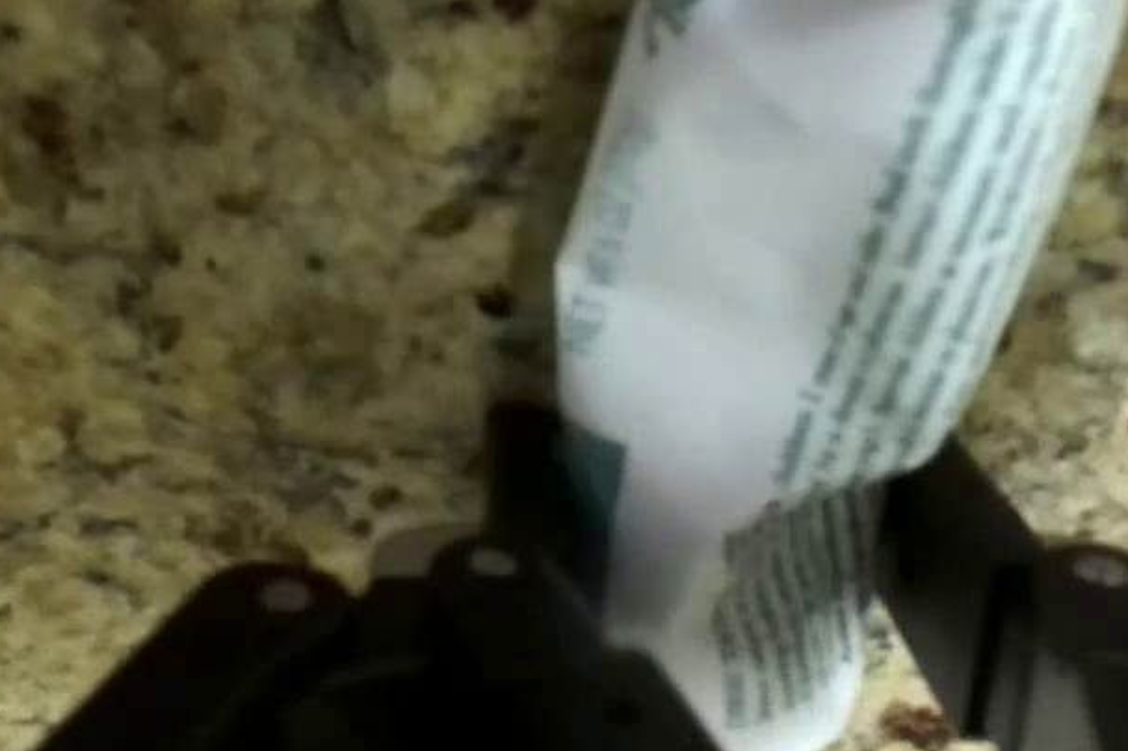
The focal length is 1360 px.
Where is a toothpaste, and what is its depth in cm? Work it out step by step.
Location: (837, 131)
Opposite edges: (599, 123), (1038, 250)
Apparent span = sqrt((1038 - 599)**2 + (250 - 123)**2) = 457 px
Real span ~ 4.3 cm
Distance from the camera = focal length * real span / apparent span = 1360 * 4.3 / 457 = 12.8 cm
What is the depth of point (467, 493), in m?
0.179
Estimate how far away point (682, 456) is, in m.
0.141
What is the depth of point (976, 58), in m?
0.115
